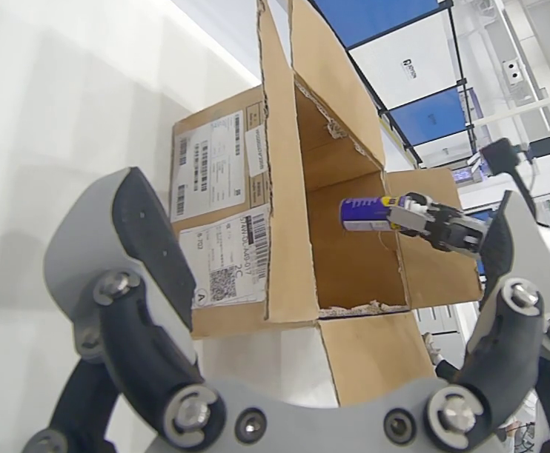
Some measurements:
Input: camera distance: the spot at pixel column 56, row 214 less than the spot at pixel column 125, row 154? Yes or no?
Output: yes
Input: By how much does the camera's distance to the spot at pixel column 431, row 85 exceed its distance to the spot at pixel column 258, row 371, in cm?
Output: around 302.5 centimeters
Input: Depth reading at the spot at pixel column 493, row 58, in cm?
Output: around 526.7 centimeters
Input: What is the true 3D distance from the spot at pixel column 125, row 154 to the spot at pixel column 419, row 39, in cm?
Output: around 332.8 centimeters
